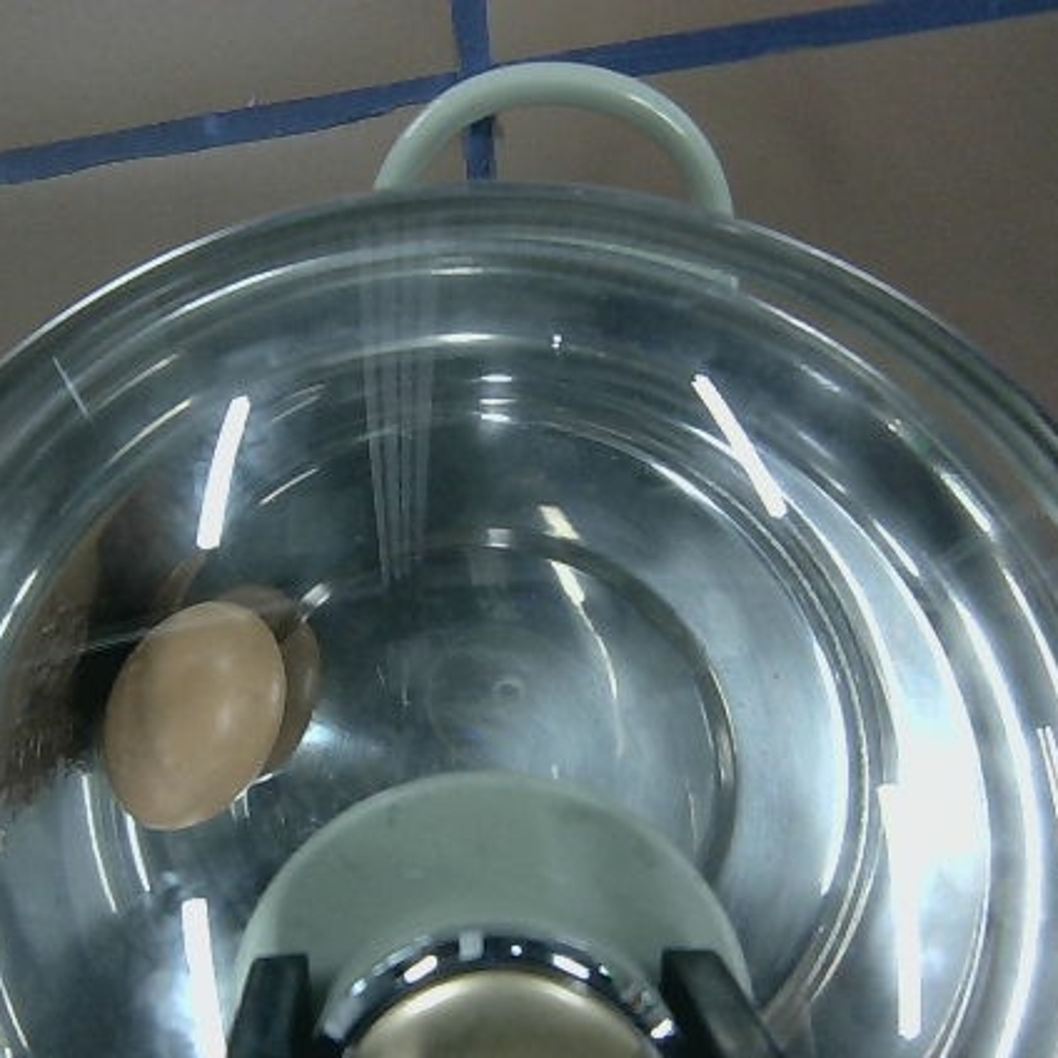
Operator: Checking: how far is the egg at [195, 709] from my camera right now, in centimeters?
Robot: 28.0
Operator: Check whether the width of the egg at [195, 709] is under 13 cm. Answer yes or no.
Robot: Yes
